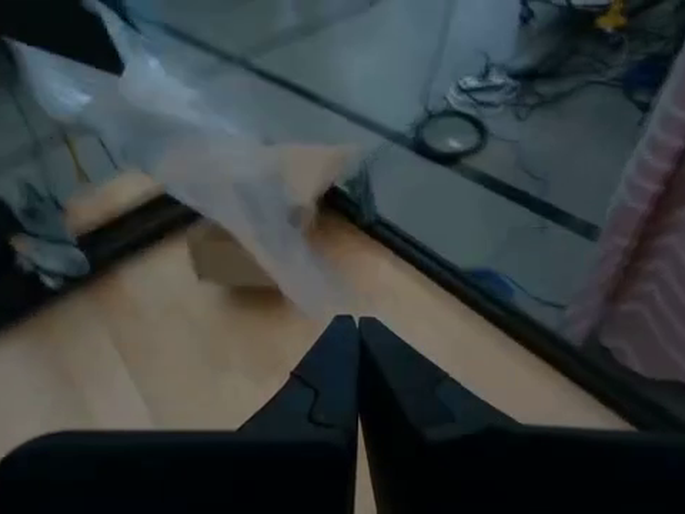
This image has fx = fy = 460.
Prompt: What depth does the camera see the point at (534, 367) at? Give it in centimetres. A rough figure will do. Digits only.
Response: 42

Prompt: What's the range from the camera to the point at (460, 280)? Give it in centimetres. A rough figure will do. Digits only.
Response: 48

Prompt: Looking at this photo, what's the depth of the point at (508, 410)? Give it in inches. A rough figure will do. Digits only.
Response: 16

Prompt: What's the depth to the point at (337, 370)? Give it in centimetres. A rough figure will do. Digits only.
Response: 8

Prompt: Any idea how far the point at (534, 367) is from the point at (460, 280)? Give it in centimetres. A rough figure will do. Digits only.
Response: 11

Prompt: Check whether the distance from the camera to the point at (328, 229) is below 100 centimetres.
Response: Yes.

